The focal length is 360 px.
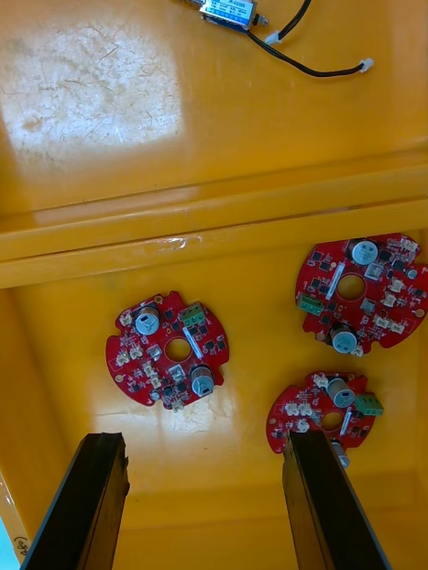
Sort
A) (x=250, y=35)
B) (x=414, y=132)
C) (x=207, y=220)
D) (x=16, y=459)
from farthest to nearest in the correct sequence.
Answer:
(x=16, y=459)
(x=414, y=132)
(x=250, y=35)
(x=207, y=220)

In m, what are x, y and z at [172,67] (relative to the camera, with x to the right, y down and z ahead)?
(-0.025, -0.134, 0.216)

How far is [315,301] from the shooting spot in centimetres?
25.2

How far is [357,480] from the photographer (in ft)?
1.054

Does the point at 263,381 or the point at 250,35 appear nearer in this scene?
the point at 250,35

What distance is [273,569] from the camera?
0.304 m

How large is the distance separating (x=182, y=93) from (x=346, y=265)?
0.157 meters

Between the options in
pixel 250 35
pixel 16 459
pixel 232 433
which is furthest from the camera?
pixel 232 433

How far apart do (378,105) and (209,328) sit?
0.185 metres

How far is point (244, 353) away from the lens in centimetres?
28.0

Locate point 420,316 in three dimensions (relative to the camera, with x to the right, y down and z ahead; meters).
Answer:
(0.142, 0.022, 0.250)

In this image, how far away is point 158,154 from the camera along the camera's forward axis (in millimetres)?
233

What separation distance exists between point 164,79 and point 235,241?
0.118 metres

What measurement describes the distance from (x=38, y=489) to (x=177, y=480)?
0.377 feet

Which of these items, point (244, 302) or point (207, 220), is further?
point (244, 302)

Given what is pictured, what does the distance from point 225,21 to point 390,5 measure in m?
0.098

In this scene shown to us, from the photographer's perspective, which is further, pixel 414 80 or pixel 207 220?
pixel 414 80

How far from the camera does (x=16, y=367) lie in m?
0.263

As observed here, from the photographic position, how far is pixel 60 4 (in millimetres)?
205

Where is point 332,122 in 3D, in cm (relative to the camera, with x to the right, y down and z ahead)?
(7.5, -10.3, 22.5)

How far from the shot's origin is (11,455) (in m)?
0.247

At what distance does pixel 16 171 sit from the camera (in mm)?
239

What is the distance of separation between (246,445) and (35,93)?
0.308 metres
